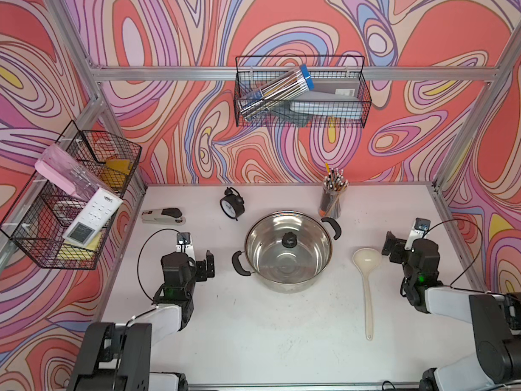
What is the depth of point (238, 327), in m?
0.902
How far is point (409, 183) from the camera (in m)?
1.273
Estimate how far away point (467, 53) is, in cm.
89.4
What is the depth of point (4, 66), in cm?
64.3
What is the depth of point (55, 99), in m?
0.787
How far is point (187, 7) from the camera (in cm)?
80.8
